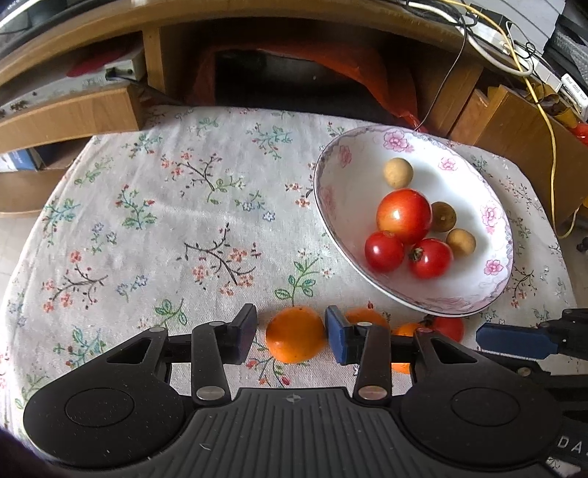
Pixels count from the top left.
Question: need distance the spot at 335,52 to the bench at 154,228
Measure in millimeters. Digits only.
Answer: 294

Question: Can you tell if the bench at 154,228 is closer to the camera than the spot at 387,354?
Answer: no

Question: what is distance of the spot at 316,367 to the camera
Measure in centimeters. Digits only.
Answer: 15.8

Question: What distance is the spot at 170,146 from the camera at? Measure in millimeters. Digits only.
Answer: 234

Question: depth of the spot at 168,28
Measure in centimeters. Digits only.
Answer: 19.9

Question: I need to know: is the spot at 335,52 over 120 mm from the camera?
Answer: yes

